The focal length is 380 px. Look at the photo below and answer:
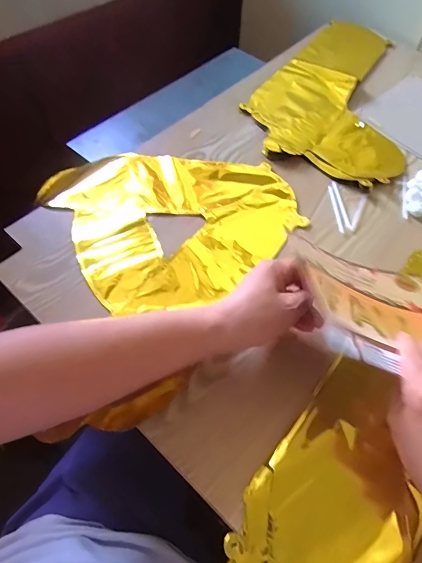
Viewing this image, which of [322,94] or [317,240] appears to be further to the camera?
[322,94]

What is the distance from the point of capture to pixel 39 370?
264mm

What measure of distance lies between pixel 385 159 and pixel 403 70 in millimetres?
270

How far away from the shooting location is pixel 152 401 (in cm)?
35.5

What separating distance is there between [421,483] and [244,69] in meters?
0.739

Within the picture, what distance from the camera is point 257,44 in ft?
3.547

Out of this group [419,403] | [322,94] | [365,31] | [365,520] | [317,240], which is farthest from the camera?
[365,31]

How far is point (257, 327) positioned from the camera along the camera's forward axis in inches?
13.04

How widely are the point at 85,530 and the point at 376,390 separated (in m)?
0.349

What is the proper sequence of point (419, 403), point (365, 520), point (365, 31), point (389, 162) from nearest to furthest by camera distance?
1. point (419, 403)
2. point (365, 520)
3. point (389, 162)
4. point (365, 31)

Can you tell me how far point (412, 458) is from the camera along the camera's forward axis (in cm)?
27.6

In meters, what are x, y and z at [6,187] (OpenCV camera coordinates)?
(-0.520, -0.240, 0.961)

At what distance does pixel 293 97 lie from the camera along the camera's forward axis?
623 millimetres

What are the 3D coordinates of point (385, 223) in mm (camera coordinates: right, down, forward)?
(229, -76, 493)

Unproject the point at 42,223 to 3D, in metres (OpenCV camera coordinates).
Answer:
(-0.209, -0.072, 0.467)

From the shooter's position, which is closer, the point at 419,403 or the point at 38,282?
the point at 419,403

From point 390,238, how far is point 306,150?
17.8cm

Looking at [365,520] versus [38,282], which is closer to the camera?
[365,520]

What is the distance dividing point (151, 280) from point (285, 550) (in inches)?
11.15

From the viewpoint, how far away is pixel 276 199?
19.95 inches

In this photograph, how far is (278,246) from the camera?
0.465m

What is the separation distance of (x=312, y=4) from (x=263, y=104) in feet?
2.052

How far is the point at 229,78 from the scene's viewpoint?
2.380 ft
